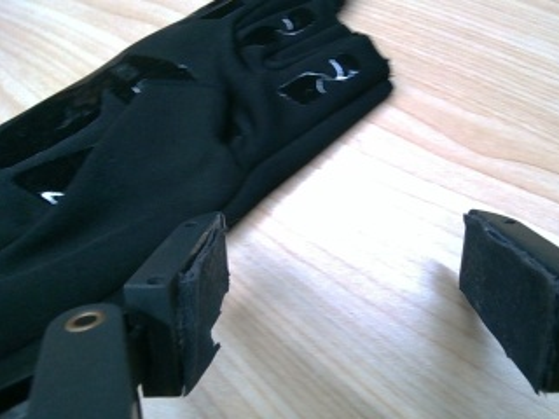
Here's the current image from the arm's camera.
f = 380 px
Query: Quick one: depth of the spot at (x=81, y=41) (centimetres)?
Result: 18.7 cm
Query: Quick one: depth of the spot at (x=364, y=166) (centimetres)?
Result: 13.3 cm
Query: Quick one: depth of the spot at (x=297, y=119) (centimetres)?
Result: 14.5 cm
